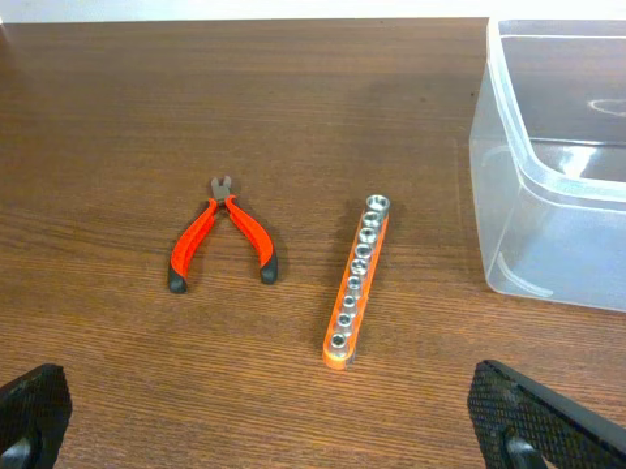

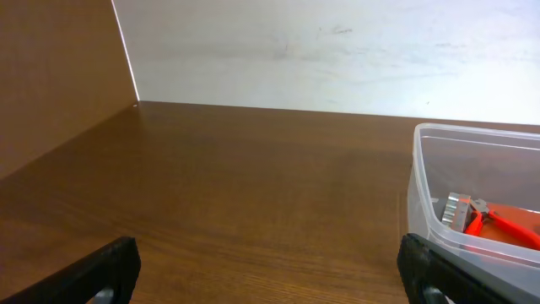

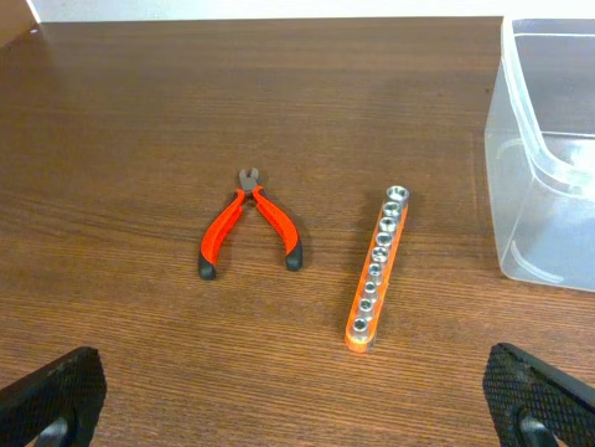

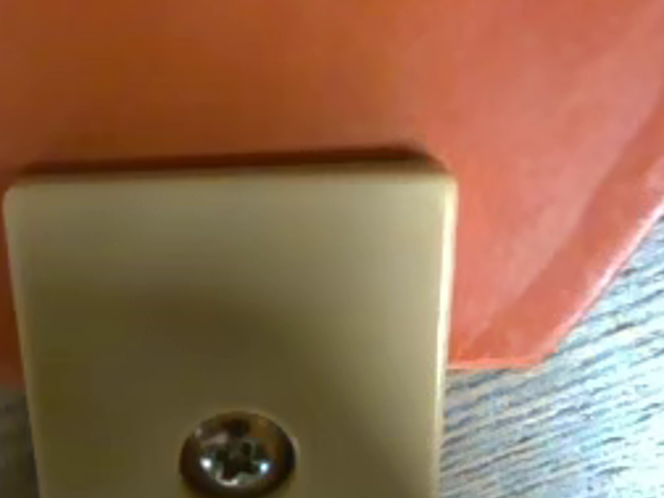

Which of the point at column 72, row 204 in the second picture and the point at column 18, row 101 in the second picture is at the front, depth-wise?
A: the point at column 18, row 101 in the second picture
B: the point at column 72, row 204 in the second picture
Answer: B: the point at column 72, row 204 in the second picture
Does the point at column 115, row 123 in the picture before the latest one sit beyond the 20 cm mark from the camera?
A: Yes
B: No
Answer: A: Yes
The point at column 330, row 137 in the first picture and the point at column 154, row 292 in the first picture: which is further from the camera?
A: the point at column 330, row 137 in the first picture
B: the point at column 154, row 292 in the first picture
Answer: A: the point at column 330, row 137 in the first picture
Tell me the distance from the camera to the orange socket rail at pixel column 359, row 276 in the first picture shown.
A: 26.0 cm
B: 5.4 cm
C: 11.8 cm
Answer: A: 26.0 cm
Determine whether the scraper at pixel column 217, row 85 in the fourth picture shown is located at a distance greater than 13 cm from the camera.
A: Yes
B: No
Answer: B: No
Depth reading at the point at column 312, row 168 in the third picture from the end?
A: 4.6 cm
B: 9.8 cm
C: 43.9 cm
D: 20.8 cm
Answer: C: 43.9 cm
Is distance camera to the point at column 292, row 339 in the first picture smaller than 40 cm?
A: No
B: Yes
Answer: B: Yes
